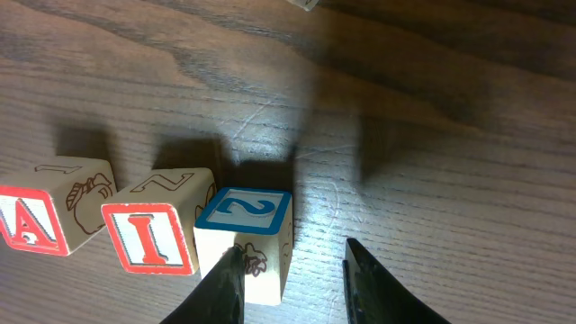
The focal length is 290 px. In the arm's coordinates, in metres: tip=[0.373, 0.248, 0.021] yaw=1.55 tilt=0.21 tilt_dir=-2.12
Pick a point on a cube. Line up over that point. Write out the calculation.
Cube: pixel (150, 214)
Where the gripper would land: (286, 261)
Error right in the picture ≈ -0.045 m
Error up in the picture ≈ 0.015 m
Picture right, in the arm's axes = (cos(yaw), sin(yaw)) = (cos(1.55), sin(1.55)) = (0.021, 1.000)
Picture up, in the arm's axes = (-sin(yaw), cos(yaw)) = (-1.000, 0.021)
Move = error right × picture right + error up × picture up = -0.045 × (0.021, 1.000) + 0.015 × (-1.000, 0.021) = (-0.016, -0.045) m
Goal = tip + move = (0.373, 0.248) + (-0.016, -0.045) = (0.357, 0.203) m
Length of the move = √((-0.016)² + (-0.045)²) = 0.048 m
Already lined up (within 0.02 m)? 0.048 ≥ 0.02, so no
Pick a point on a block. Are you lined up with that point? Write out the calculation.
Block: pixel (55, 193)
Where the gripper would land: (286, 261)
Error right in the picture ≈ -0.083 m
Error up in the picture ≈ 0.018 m
Picture right, in the arm's axes = (cos(yaw), sin(yaw)) = (cos(1.55), sin(1.55)) = (0.021, 1.000)
Picture up, in the arm's axes = (-sin(yaw), cos(yaw)) = (-1.000, 0.021)
Move = error right × picture right + error up × picture up = -0.083 × (0.021, 1.000) + 0.018 × (-1.000, 0.021) = (-0.020, -0.083) m
Goal = tip + move = (0.373, 0.248) + (-0.020, -0.083) = (0.353, 0.165) m
Length of the move = √((-0.020)² + (-0.083)²) = 0.085 m
Lined up (within 0.02 m)? 0.085 ≥ 0.02, so no
